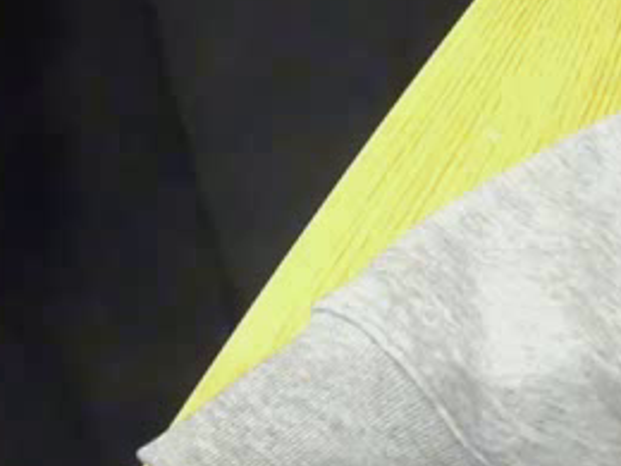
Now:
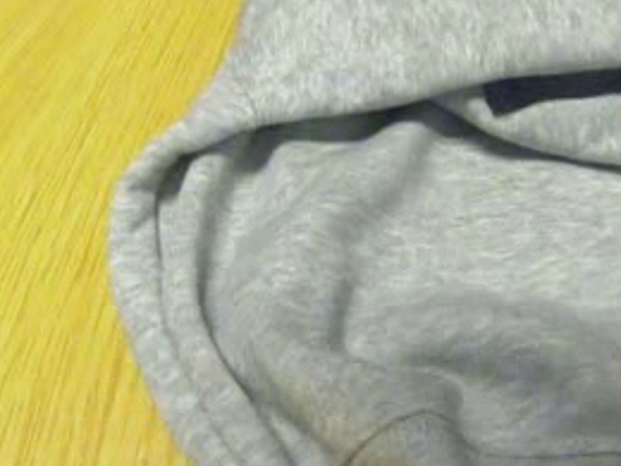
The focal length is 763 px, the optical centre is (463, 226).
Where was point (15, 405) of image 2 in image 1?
out of view
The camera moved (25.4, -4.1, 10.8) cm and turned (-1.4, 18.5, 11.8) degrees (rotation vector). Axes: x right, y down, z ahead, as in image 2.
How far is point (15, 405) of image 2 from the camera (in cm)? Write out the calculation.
In image 1: out of view, so can't triangulate
Estimated depth ≈ 14.9 cm
